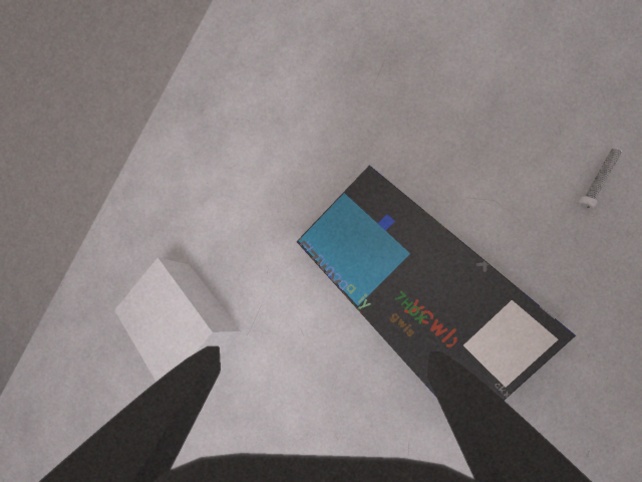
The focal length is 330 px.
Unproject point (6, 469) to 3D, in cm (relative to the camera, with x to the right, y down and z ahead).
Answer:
(-33.2, 24.1, 35.1)

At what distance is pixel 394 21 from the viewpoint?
11.91 inches

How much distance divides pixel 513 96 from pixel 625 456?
238 mm

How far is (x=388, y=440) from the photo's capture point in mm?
228

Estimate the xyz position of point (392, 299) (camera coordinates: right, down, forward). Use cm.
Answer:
(4.9, 4.0, 22.8)

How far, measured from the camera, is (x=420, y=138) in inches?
10.57

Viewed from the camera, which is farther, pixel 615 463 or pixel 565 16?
pixel 565 16

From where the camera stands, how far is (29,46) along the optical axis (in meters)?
2.043

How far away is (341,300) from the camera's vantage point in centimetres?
26.2

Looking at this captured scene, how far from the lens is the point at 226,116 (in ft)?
1.153

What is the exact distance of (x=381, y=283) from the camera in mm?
234

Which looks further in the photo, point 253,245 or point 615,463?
point 253,245

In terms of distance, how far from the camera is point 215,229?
1.059ft

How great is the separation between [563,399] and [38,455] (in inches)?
18.56

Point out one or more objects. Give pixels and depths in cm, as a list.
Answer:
- box [429,287]: 22.1 cm
- block [174,316]: 27.0 cm
- bolt [599,180]: 21.1 cm

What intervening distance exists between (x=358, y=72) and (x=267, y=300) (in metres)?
0.221

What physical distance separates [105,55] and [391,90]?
202.5 centimetres

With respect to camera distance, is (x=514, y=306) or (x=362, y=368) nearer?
(x=514, y=306)
